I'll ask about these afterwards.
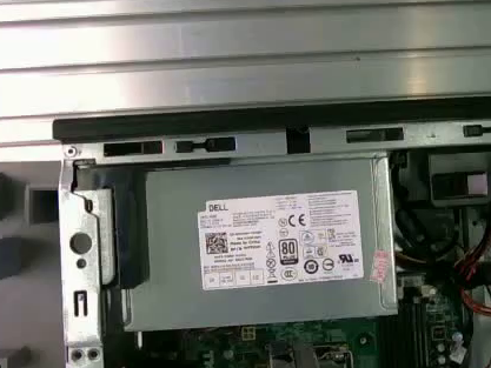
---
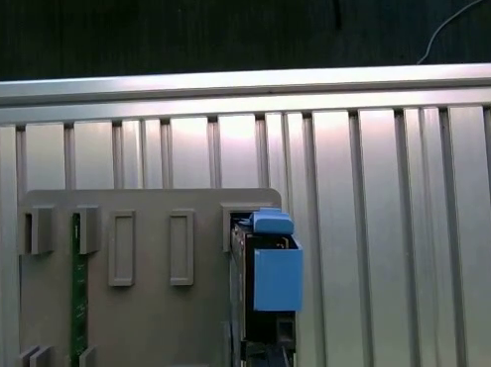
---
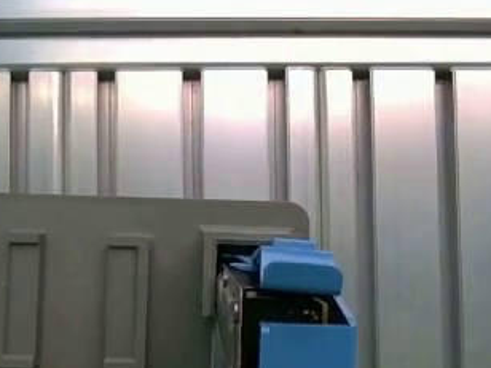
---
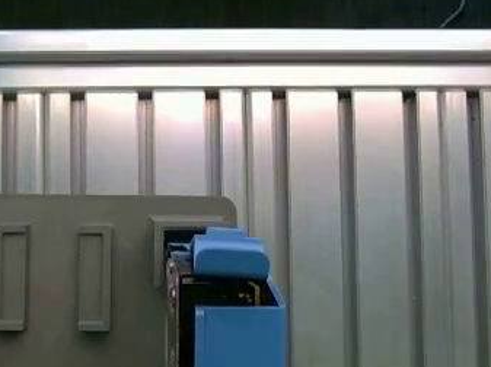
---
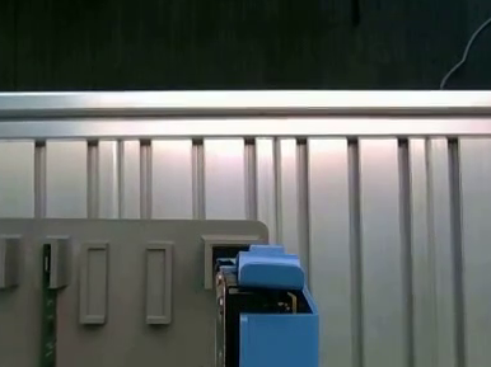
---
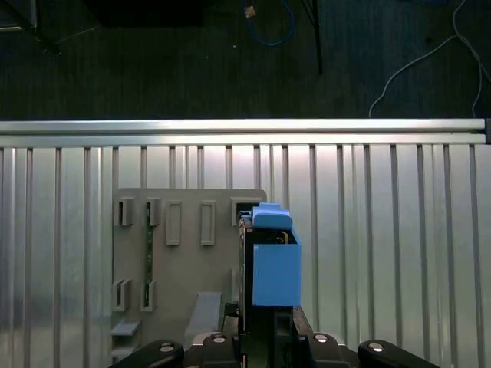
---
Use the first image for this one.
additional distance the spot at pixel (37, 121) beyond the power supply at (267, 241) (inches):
6.4
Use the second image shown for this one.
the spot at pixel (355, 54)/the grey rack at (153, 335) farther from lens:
spot at pixel (355, 54)
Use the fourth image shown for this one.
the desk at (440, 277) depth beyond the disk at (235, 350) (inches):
9.4
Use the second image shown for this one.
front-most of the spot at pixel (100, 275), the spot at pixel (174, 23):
spot at pixel (100, 275)
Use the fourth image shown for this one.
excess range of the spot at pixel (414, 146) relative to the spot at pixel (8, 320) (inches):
2.6
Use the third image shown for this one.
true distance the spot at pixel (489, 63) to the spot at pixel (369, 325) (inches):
5.4
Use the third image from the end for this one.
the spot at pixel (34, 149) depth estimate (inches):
12.8
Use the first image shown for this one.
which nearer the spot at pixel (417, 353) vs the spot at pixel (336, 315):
spot at pixel (336, 315)
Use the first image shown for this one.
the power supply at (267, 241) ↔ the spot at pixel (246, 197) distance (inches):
0.9
